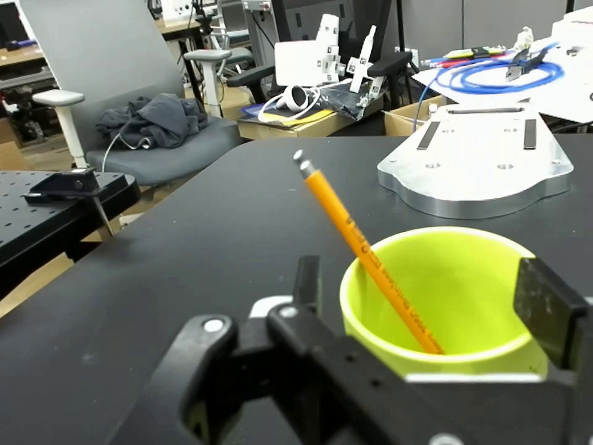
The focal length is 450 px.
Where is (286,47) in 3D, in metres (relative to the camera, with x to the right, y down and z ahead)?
(-0.034, -0.638, 1.664)

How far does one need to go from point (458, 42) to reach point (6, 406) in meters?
2.79

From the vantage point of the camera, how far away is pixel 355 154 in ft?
1.90

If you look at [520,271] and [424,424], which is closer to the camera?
[424,424]

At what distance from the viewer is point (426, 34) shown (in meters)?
2.70

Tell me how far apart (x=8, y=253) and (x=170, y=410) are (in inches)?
17.60

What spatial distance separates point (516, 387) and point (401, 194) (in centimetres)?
36.6

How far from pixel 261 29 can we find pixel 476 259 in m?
3.71

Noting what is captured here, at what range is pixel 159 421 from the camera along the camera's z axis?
3.33 inches

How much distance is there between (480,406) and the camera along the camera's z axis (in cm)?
8.5

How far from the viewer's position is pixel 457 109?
0.60 m

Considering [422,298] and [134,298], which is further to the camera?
[134,298]

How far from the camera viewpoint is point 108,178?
56.8 cm

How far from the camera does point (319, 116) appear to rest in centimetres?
150.5

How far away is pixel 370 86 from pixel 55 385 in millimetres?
1413

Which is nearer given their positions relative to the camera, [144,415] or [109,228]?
[144,415]

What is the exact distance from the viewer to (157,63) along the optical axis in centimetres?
185.9

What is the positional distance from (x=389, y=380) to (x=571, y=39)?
111.4 centimetres

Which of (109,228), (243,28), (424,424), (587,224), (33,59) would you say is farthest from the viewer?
(243,28)

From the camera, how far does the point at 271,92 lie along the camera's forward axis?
5.817ft

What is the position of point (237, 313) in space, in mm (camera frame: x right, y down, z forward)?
(-44, 69, 346)

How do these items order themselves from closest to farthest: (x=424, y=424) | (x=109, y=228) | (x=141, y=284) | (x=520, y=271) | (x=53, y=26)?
(x=424, y=424), (x=520, y=271), (x=141, y=284), (x=109, y=228), (x=53, y=26)

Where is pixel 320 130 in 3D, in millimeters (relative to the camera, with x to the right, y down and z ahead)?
(80, -304, 1489)
